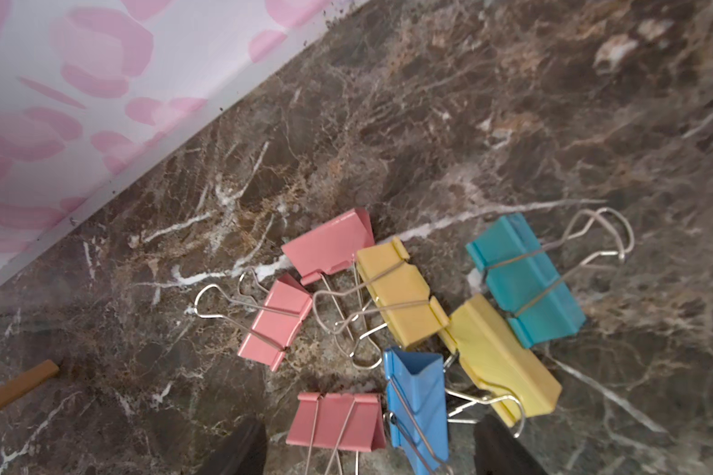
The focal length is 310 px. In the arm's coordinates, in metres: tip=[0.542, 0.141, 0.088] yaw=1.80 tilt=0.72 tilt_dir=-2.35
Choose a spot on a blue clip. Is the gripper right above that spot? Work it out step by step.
Blue clip: pixel (417, 413)
Where the gripper would land: (407, 398)
Error right in the picture ≈ 0.004 m
Error up in the picture ≈ -0.006 m
Picture right, in the arm's axes = (cos(yaw), sin(yaw)) = (cos(1.80), sin(1.80)) = (-0.227, 0.974)
Picture up, in the arm's axes = (-sin(yaw), cos(yaw)) = (-0.974, -0.227)
Move = error right × picture right + error up × picture up = 0.004 × (-0.227, 0.974) + (-0.006) × (-0.974, -0.227) = (0.005, 0.005) m
New position = tip + move = (0.542, 0.141) + (0.005, 0.005) = (0.547, 0.146) m
Distance to move = √(0.005² + 0.005²) = 0.007 m
Lined up (within 0.02 m)? 0.007 < 0.02, so yes
